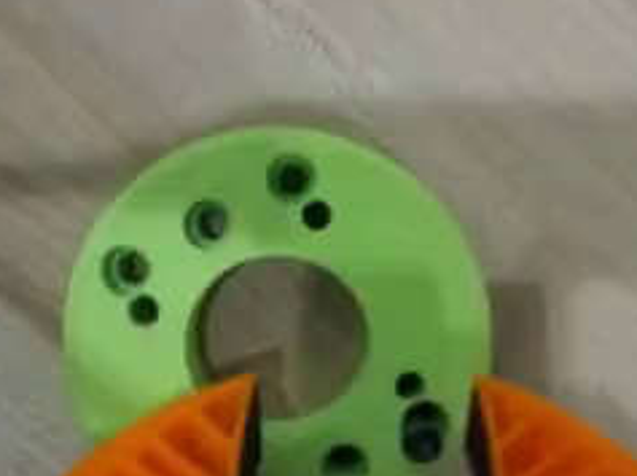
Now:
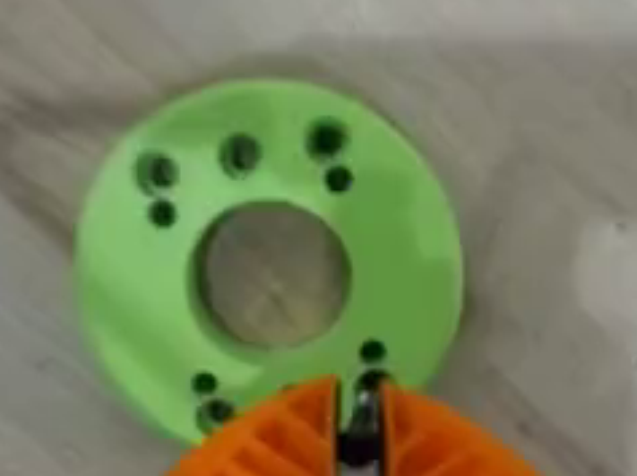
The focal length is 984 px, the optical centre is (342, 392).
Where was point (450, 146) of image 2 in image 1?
[470, 232]
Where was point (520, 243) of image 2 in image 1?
[545, 335]
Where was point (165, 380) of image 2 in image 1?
hidden
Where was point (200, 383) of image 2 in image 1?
hidden
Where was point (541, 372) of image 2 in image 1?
hidden
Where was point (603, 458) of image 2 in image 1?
out of view
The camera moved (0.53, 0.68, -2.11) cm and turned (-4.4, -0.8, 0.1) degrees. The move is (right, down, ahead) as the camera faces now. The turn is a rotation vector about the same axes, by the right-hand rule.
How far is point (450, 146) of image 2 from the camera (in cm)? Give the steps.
In image 1: (470, 232)
Lens distortion: small
With the camera's turn undone = (470, 232) rotated by (4.4, 0.8, -0.1) degrees = (486, 153)
Shift in x = 486 - 450 = 36 px
Pixels from centre = 486 - 342 = 144 px
Depth = (focal length × move right - pixels from centre × move ahead) / shift = (984 × 0.53 - 144 × (-2.11)) / 36 = (521.52 - (-303.84)) / 36 = 825.36 / 36 = 22.9 cm
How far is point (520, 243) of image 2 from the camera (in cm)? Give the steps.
In image 1: (545, 335)
Lens distortion: small
With the camera's turn undone = (545, 335) rotated by (4.4, 0.8, -0.1) degrees = (561, 258)
Shift in x = 561 - 520 = 41 px
Pixels from centre = 561 - 342 = 219 px
Depth = (focal length × move right - pixels from centre × move ahead) / shift = (984 × 0.53 - 219 × (-2.11)) / 41 = (521.52 - (-462.09)) / 41 = 983.61 / 41 = 24.0 cm
